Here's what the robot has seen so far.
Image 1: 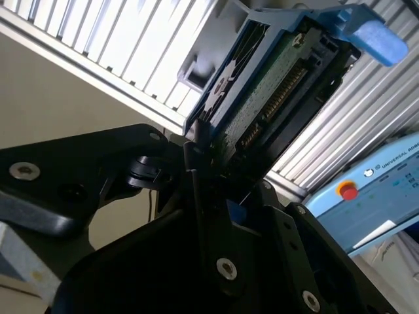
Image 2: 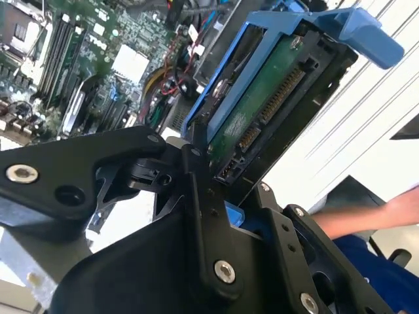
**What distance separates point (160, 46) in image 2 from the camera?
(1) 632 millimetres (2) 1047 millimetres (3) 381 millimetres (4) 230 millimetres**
3

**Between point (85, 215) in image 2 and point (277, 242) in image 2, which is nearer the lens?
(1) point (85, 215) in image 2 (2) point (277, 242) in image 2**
1

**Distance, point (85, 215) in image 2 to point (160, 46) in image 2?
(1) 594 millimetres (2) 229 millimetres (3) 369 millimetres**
3

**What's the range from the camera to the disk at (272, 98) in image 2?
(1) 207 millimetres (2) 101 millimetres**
2

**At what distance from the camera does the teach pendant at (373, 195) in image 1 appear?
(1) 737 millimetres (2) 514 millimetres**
2

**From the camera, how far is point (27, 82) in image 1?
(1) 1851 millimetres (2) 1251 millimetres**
2

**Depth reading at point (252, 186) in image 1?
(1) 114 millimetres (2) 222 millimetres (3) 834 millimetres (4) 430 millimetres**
1

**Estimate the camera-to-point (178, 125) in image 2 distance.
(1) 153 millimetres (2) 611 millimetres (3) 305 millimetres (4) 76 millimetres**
3

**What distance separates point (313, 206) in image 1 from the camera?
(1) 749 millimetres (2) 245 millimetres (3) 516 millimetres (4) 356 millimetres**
3

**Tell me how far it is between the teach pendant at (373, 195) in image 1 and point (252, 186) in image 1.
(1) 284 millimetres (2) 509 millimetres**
2

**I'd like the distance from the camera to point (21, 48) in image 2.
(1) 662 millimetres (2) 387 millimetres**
2

